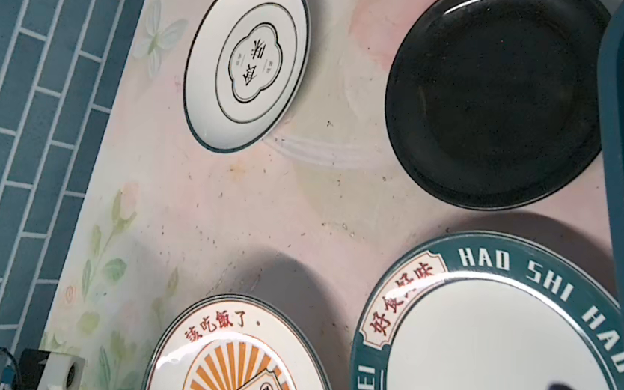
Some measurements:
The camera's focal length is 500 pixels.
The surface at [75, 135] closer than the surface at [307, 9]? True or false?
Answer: False.
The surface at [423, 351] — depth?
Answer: Approx. 347 mm.
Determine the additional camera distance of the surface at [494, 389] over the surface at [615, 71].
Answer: Approx. 88 mm.
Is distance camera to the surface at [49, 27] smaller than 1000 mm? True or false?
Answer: True.
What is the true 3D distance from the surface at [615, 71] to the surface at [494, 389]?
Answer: Approx. 183 mm.
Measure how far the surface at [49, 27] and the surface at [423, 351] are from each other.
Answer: Approx. 611 mm.
